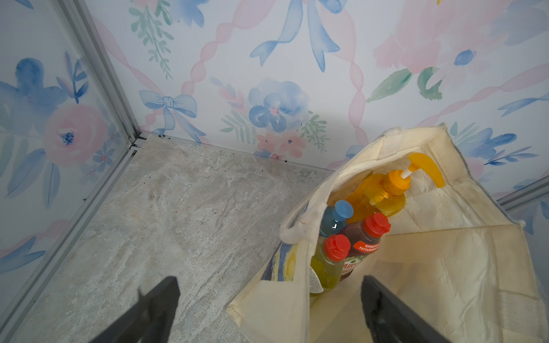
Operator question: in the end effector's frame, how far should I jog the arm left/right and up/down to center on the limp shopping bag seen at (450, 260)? right by 0.267 meters; down by 0.145 meters
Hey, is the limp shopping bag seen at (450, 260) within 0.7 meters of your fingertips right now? yes
